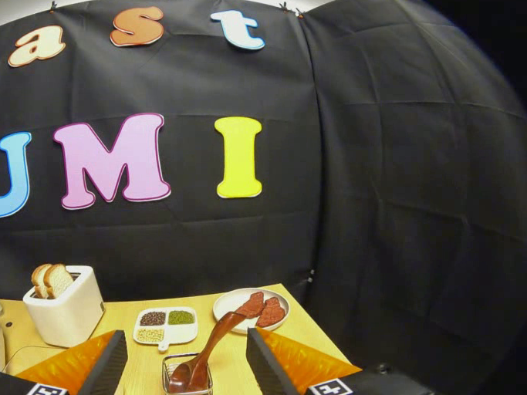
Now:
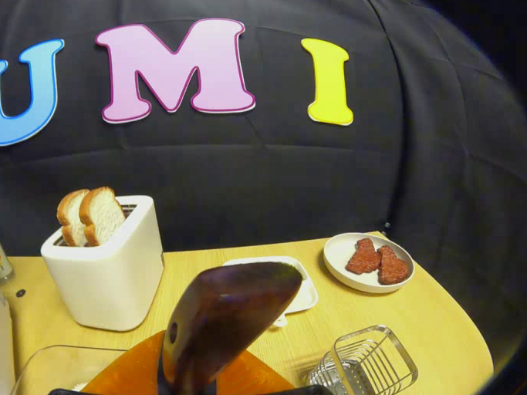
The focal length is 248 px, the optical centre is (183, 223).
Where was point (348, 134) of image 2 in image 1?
[257, 203]
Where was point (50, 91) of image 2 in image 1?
[23, 179]
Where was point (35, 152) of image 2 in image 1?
[16, 225]
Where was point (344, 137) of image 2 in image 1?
[253, 206]
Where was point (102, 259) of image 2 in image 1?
[57, 306]
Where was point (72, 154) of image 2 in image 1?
[42, 229]
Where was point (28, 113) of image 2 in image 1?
[9, 195]
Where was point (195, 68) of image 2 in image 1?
[125, 165]
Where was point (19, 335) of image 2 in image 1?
[8, 351]
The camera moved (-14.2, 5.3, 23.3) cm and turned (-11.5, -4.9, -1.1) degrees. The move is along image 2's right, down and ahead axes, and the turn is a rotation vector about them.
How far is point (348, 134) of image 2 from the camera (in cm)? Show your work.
Match in image 1: (257, 203)
Lens distortion: too large to triangulate
Depth ~ 55.7 cm
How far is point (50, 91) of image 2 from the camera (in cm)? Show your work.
Match in image 1: (23, 179)
Lens distortion: too large to triangulate
Depth ~ 45.5 cm
